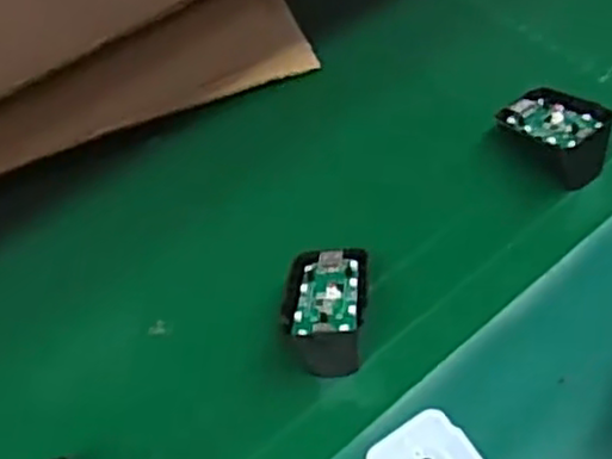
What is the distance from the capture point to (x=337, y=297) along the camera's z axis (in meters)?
0.43

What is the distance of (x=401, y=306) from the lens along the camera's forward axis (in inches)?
17.94

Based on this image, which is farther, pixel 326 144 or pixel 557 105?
pixel 326 144

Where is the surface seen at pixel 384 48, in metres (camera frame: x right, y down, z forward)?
(0.055, -0.125, 0.571)

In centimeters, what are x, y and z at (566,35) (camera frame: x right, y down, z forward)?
(18.1, -13.6, 56.2)

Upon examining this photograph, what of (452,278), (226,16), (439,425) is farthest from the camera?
(226,16)

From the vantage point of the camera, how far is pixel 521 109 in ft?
1.62

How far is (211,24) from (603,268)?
34.4 centimetres

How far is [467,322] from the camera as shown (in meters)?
0.44

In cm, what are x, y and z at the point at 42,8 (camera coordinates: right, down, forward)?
(-19.1, -16.2, 64.5)

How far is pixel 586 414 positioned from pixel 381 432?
0.323 ft

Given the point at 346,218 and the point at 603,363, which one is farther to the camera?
the point at 346,218

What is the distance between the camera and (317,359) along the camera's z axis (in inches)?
16.66

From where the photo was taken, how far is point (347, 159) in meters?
0.53

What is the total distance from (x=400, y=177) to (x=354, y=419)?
0.16 metres

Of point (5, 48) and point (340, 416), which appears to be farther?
point (5, 48)

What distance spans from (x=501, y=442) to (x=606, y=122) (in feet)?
0.63

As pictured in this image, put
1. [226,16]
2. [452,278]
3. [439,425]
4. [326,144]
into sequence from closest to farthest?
[439,425] → [452,278] → [326,144] → [226,16]

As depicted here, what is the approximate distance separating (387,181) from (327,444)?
167mm

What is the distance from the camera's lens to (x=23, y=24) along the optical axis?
63.8cm

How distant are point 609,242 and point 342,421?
0.17 meters

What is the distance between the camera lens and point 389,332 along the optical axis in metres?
0.45

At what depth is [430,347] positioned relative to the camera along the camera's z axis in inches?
17.22
